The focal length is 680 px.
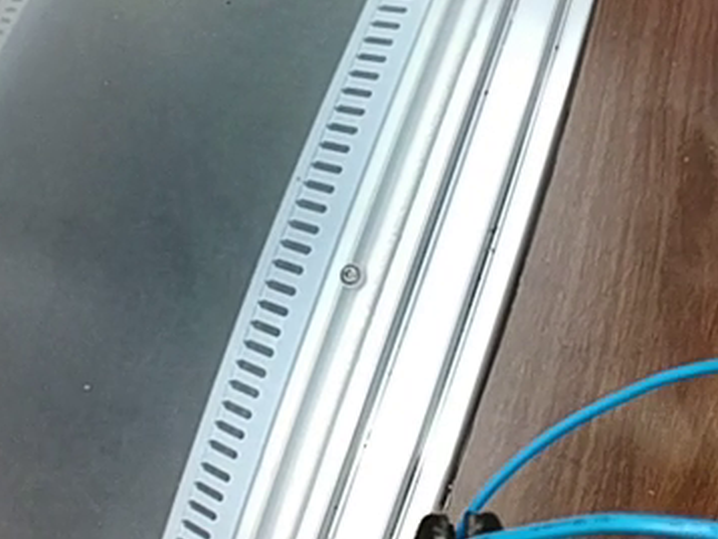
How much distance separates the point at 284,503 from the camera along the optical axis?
315 millimetres

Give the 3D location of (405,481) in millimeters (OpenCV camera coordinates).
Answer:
(19, 96, 298)

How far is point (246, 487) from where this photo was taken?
12.78 inches

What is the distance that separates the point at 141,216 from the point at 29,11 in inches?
10.31

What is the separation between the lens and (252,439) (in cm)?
32.9

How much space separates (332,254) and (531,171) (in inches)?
4.13

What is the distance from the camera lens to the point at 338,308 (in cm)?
33.0

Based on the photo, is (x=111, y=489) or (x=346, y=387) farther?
(x=111, y=489)

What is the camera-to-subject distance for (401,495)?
29.7 cm

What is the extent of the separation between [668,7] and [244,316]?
27.0 cm

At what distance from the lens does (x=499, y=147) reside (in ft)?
1.050

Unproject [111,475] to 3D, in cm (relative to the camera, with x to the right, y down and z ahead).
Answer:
(-13.9, 11.6, 35.5)

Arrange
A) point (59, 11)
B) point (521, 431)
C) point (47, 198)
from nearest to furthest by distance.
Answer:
point (521, 431), point (47, 198), point (59, 11)

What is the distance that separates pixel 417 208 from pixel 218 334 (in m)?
0.122

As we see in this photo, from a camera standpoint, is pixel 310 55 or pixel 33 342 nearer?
pixel 310 55

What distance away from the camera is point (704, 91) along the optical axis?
11.35 inches

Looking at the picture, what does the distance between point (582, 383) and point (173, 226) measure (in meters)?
0.235

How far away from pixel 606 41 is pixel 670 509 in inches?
8.90

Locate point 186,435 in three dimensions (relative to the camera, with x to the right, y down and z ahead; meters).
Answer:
(-0.091, 0.087, 0.344)

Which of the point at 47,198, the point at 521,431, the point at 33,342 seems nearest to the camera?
the point at 521,431

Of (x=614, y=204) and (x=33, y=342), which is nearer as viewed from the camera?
(x=614, y=204)

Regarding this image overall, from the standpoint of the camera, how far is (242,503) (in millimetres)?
323

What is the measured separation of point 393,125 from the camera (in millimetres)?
344
